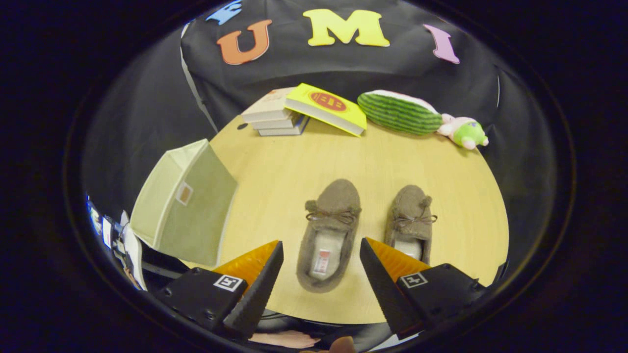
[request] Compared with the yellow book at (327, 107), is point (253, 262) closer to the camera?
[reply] Yes
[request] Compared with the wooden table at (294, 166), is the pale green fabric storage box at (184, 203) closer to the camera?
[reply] Yes
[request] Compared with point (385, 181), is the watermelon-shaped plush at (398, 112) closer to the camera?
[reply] No
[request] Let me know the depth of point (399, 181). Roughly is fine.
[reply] About 34cm
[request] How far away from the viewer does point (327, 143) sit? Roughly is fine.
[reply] About 47cm
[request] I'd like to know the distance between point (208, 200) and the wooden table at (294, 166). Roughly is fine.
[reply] About 24cm
